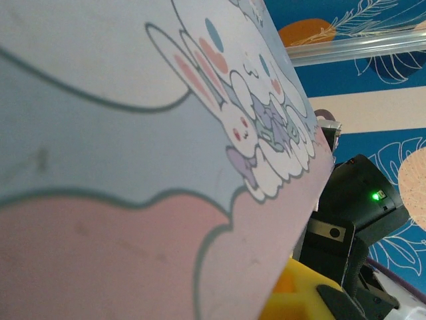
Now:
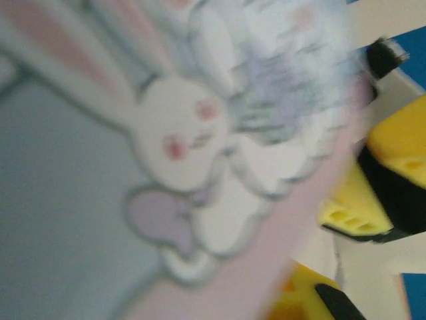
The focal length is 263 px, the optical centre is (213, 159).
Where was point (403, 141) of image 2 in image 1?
hidden
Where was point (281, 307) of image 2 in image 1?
on the gripper
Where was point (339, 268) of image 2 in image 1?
out of view
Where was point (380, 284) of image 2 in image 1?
out of view
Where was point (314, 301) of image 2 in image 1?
on the gripper
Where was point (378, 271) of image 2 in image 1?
out of view
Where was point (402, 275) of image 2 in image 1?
out of view
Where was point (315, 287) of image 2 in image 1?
on the gripper
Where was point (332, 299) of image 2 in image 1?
on the gripper
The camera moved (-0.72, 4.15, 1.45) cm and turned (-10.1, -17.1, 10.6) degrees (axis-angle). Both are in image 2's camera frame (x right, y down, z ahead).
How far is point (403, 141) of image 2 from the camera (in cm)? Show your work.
Same point in image 1: hidden, so can't triangulate
Depth ≈ 10.1 cm
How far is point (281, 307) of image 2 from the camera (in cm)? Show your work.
Same point in image 1: it moves with the camera, so can't triangulate
Depth ≈ 5.8 cm
